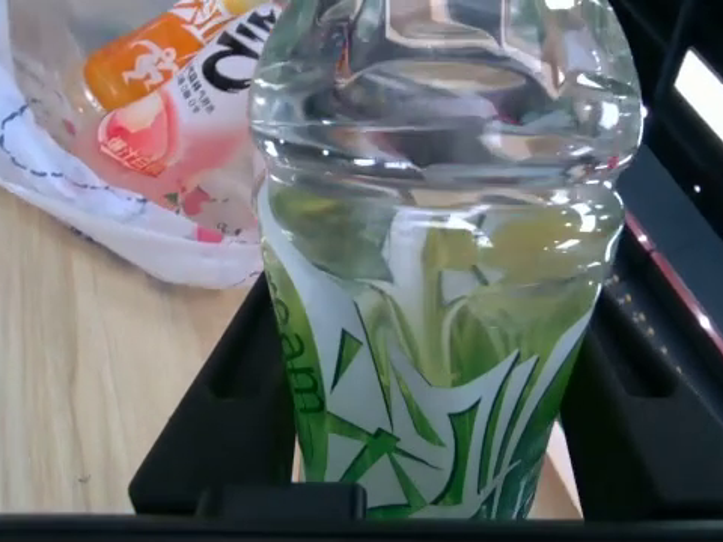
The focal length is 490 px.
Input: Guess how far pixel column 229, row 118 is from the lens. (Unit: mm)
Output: Around 292 millimeters.
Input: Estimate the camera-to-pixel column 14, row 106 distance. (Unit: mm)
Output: Somewhere near 288 millimeters.
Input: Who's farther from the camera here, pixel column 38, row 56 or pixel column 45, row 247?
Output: That's pixel column 38, row 56.
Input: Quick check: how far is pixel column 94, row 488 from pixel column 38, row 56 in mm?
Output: ~307 millimeters
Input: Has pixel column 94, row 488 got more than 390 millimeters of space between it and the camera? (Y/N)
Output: N
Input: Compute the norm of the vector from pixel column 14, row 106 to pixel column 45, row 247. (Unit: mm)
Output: Approximately 83 millimeters.
